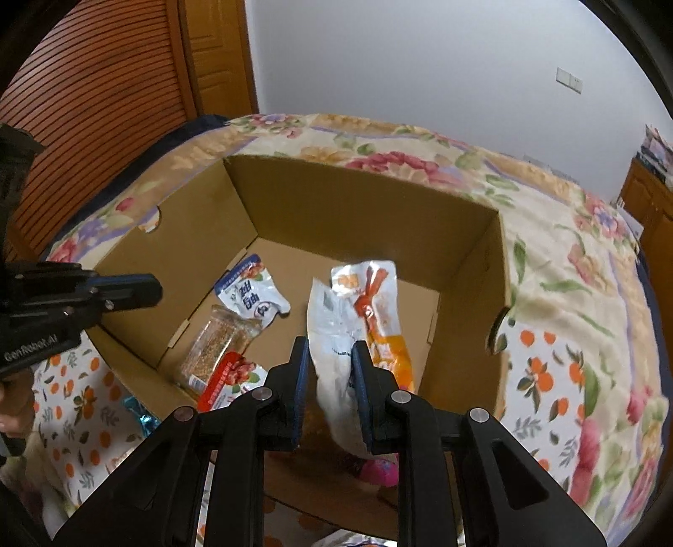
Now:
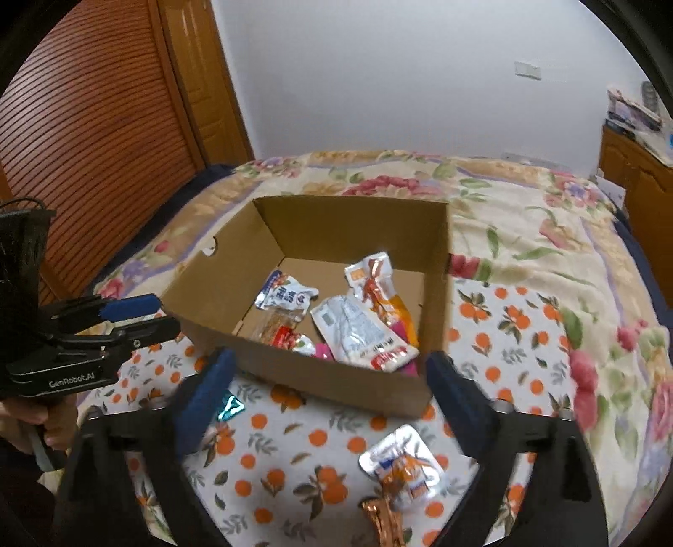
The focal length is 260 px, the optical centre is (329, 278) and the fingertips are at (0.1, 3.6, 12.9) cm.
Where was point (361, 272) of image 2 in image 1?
[354, 280]
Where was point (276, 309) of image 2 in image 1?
[226, 316]
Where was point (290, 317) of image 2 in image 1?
[243, 330]
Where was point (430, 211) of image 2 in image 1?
[468, 214]
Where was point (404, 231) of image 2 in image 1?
[425, 233]
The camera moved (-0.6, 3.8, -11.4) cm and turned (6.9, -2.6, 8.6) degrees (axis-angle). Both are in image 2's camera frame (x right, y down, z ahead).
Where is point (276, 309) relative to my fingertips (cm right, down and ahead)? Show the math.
Match in image 1: (226, 316)
Lens distortion: small
With the camera's turn undone = (226, 316) rotated by (-6.9, 2.6, -8.6) degrees = (246, 362)
Parallax in y = 362 − 309 = 53 px
Pixels from centre = 362 − 278 = 84 px
Depth = (focal length × move down − pixels from centre × move ahead) ÷ parallax = (260 × 3.8 − 84 × (-11.4)) ÷ 53 = (988 − (-957.6)) ÷ 53 = 1945.6 ÷ 53 = 36.7 cm
Right of the camera = (x − centre x) × depth ÷ focal length = (276 − 329) × 36.7 ÷ 260 = -7.5 cm
Down from the camera = (y − centre y) × depth ÷ focal length = (309 − 278) × 36.7 ÷ 260 = 4.4 cm
Offset = (right, down, depth) − fingertips = (-7.5, 4.4, 36.7) − (0.1, 3.6, 12.9) = (-7.6, 0.8, 23.8) cm
Is that point where the fingertips would close? no
